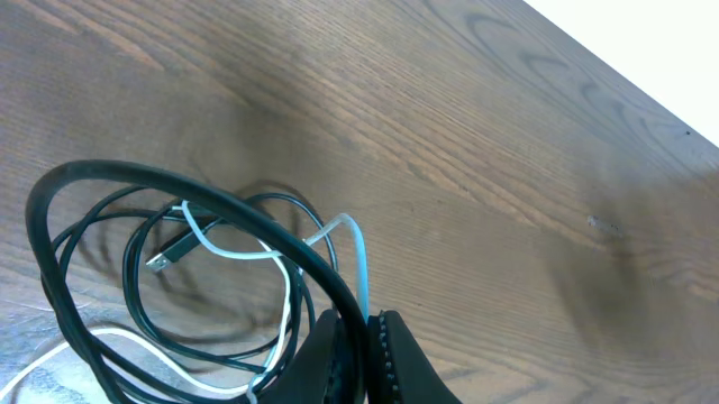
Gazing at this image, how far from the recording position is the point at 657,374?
523 mm

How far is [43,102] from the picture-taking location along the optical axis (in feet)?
0.836

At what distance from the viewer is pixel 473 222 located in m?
0.417

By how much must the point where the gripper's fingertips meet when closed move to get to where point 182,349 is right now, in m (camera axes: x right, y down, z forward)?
(-0.129, 0.073, 0.168)

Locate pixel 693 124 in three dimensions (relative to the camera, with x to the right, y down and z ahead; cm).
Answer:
(67.7, -16.0, 73.7)

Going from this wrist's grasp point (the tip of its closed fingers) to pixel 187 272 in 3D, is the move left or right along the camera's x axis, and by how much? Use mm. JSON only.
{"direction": "left", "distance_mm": 132}

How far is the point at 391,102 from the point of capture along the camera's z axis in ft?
1.300

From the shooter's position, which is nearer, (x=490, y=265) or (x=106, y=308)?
(x=106, y=308)

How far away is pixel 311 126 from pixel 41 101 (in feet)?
0.660

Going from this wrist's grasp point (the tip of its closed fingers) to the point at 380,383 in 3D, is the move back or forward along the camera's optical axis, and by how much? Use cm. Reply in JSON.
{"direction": "back", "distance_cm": 2.1}

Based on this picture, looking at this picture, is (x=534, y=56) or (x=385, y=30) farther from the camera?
(x=534, y=56)

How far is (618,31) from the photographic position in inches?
22.62

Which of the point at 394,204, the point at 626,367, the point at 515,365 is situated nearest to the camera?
the point at 394,204

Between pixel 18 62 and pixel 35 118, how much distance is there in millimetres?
42

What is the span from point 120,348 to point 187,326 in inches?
1.67

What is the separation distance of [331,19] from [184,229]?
0.258 m

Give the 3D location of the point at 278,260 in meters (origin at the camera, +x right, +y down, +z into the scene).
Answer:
(-0.070, 0.049, 0.306)

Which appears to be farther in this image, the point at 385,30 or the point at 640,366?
the point at 640,366

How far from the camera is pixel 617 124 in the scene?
1.990ft

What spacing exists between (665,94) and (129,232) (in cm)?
87.7

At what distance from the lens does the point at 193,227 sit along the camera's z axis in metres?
0.282

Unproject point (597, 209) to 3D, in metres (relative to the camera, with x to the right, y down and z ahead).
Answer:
(0.345, 0.010, 0.532)

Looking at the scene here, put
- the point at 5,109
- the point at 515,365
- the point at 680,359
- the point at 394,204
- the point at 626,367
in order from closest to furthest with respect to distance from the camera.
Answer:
the point at 5,109
the point at 394,204
the point at 515,365
the point at 626,367
the point at 680,359

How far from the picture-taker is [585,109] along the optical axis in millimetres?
573

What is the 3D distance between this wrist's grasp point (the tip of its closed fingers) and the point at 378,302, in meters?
0.256

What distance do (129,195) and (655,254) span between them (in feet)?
2.372

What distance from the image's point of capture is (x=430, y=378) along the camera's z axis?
62mm
